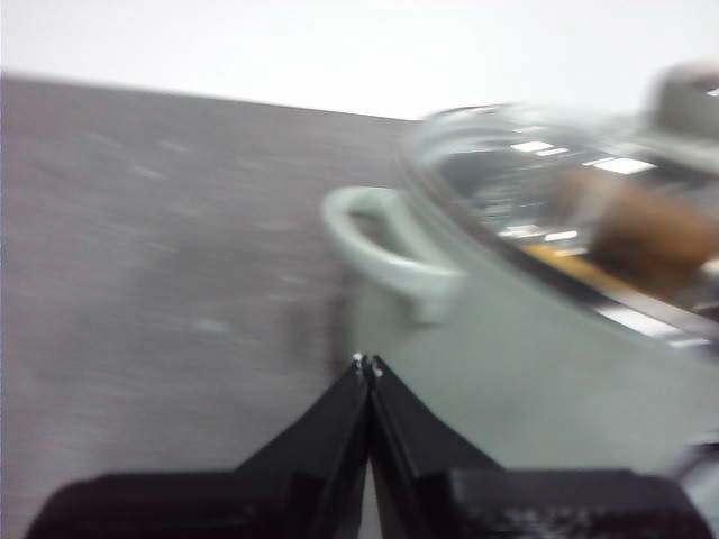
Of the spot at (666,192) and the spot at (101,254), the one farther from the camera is the spot at (101,254).
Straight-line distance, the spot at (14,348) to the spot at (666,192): 34.5cm.
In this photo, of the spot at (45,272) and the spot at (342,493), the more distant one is the spot at (45,272).
